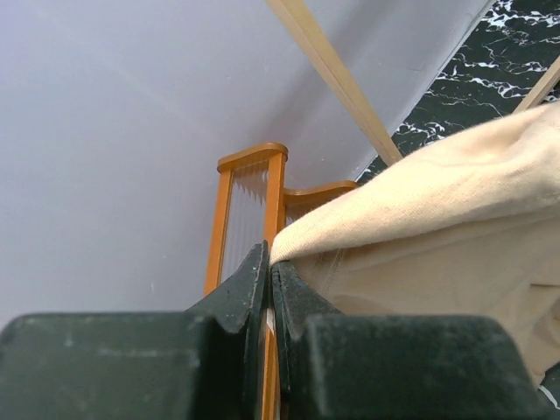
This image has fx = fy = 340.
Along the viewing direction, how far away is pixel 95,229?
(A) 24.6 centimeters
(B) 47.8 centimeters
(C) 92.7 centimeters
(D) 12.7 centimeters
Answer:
(B)
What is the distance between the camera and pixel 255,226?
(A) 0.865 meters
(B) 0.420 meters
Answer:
(B)
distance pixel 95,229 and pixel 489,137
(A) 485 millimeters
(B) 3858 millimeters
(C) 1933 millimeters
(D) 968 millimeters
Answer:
(A)
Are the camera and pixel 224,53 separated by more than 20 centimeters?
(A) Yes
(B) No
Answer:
(A)
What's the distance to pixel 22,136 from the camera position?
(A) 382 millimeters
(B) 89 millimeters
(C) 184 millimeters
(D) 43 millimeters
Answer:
(A)
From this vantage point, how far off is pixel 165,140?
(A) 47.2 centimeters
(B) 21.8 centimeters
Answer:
(A)
